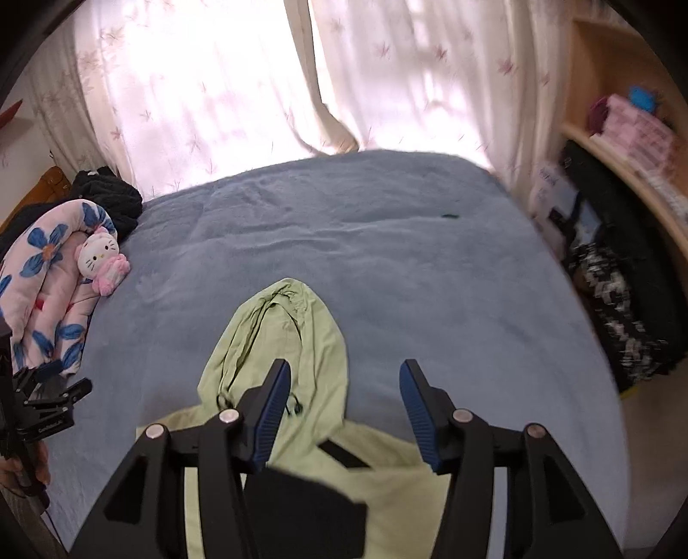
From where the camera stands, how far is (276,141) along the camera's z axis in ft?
2.797

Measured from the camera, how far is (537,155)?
2.418 feet

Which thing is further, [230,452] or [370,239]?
[370,239]

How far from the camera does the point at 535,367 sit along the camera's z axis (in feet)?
1.151

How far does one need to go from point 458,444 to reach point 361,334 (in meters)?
0.377

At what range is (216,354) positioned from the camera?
42.9 cm

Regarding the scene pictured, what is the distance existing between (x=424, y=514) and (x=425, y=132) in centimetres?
110.8

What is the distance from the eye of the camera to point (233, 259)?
1.959 feet

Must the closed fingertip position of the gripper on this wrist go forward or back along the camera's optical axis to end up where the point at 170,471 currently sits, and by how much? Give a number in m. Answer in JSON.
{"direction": "back", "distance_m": 0.077}

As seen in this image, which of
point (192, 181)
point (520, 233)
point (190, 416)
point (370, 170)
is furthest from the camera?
point (192, 181)

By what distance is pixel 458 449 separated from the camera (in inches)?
2.58

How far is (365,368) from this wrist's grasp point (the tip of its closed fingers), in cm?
29.1

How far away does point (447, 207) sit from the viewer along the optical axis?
614 millimetres

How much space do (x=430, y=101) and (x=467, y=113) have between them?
146mm

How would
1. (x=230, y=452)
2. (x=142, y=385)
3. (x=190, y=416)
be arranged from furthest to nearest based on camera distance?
(x=142, y=385) → (x=190, y=416) → (x=230, y=452)

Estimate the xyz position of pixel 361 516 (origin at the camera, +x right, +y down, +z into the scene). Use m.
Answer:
(0.022, 0.292, 0.258)

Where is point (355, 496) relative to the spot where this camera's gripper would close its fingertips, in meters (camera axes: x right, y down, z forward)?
(0.013, 0.236, 0.153)

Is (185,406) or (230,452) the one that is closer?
(230,452)

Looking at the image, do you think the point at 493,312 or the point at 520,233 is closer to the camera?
the point at 493,312

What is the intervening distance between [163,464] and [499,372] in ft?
1.449

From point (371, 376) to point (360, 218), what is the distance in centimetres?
38.5

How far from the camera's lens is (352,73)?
0.648 meters

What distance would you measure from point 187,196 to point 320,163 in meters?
0.566

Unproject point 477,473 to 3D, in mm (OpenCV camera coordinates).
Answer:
(35, 47, 51)

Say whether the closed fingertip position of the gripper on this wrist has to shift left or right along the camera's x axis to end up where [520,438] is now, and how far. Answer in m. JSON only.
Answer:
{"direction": "right", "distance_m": 0.056}

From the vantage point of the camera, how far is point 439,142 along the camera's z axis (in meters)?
0.850

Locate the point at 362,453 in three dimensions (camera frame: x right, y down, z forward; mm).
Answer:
(25, 221, 323)
